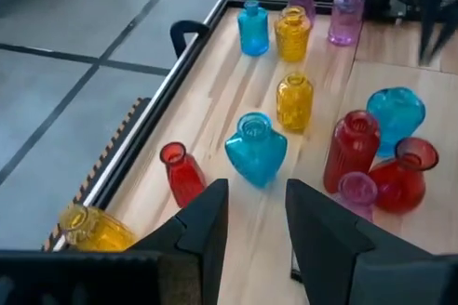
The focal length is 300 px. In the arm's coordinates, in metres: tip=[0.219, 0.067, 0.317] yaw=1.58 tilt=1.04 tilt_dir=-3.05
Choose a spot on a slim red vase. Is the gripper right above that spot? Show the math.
Slim red vase: pixel (185, 174)
Where the gripper would land: below the image
Offset right in the image ≈ -0.116 m
Offset up in the image ≈ 0.178 m
Image right, in the arm's axes = (cos(yaw), sin(yaw)) = (cos(1.58), sin(1.58)) = (-0.009, 1.000)
Image up, in the arm's axes = (-sin(yaw), cos(yaw)) = (-1.000, -0.009)
Move = offset right * image right + offset up * image up = -0.116 * (-0.009, 1.000) + 0.178 * (-1.000, -0.009) = (-0.177, -0.118) m
Target = tip + move = (0.219, 0.067) + (-0.177, -0.118) = (0.042, -0.051) m
Length of the move = sqrt((-0.177)^2 + (-0.118)^2) = 0.213 m
Lined up (within 0.02 m)? 0.213 >= 0.02, so no
